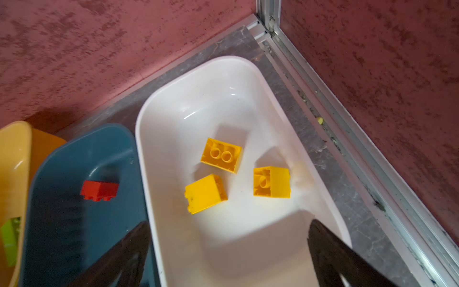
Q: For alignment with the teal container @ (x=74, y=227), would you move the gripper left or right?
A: Left for the teal container @ (x=74, y=227).
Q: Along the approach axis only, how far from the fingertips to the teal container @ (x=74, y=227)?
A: The teal container @ (x=74, y=227) is 0.098 metres ahead.
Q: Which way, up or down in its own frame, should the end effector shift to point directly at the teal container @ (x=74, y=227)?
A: It's down.
